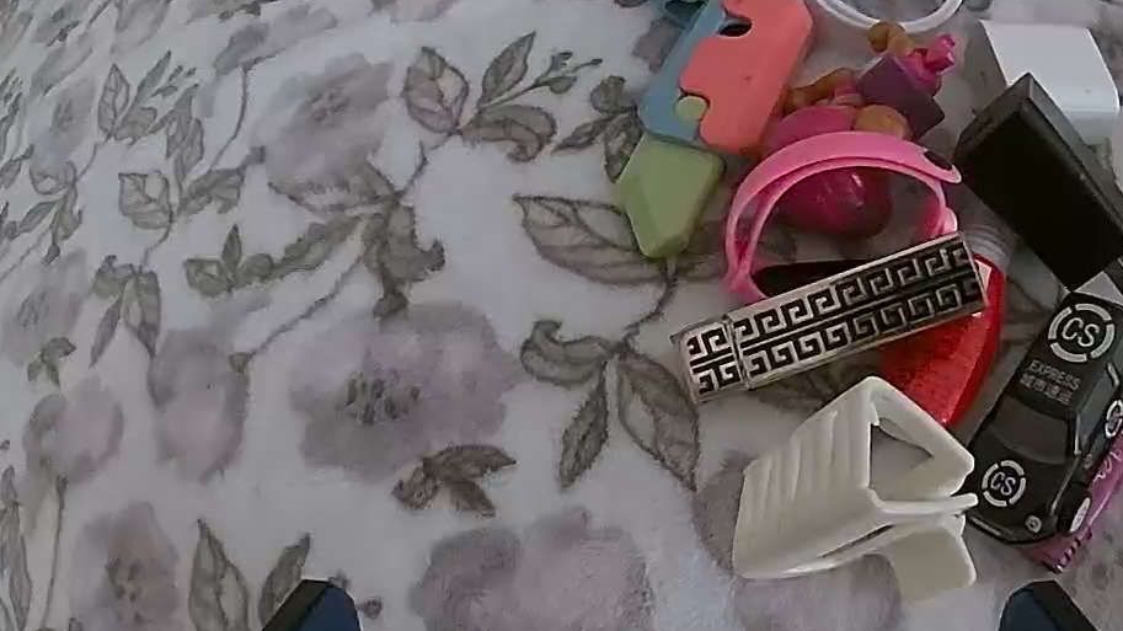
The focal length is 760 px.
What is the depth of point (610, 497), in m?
0.20
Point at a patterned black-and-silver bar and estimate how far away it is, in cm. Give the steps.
Pixel: (840, 326)
Opposite edges: (684, 365), (981, 266)
Apparent size = √((981 - 684)² + (365 - 266)²) = 313 px
Real size ≈ 7.9 cm
Distance = focal length × real size / apparent size = 760 × 7.9 / 313 = 19.2 cm
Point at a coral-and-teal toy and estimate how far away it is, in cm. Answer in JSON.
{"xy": [717, 19], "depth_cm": 23.4}
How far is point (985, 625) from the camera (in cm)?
17.7
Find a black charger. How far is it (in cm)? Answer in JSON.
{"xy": [1043, 185], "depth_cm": 17.8}
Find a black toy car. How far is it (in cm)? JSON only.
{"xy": [1068, 431], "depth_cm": 16.3}
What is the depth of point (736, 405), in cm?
20.6
